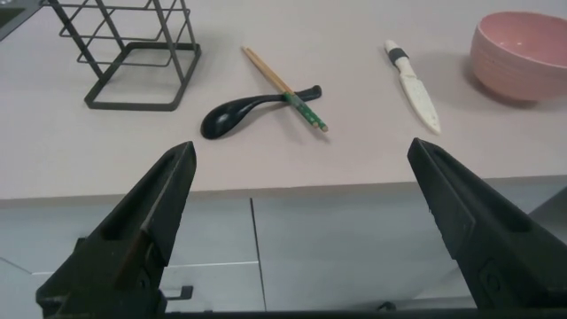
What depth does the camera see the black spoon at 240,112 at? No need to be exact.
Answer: 31 cm
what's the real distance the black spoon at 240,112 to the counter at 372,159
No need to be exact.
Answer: 15 cm
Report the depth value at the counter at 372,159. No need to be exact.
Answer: 29 cm
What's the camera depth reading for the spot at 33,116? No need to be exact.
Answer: 33 cm
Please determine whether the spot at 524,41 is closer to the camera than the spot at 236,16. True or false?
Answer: true
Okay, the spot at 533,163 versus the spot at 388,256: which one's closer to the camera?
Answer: the spot at 533,163
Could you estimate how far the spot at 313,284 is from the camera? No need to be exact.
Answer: 58 cm
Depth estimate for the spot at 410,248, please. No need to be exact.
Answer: 45 cm
